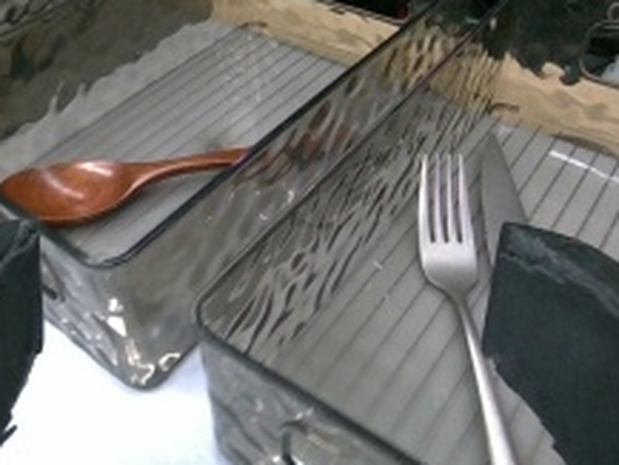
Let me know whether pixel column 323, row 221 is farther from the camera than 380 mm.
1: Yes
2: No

2

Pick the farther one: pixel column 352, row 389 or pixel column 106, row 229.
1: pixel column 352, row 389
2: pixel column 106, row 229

2

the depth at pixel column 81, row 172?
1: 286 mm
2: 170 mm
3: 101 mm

1

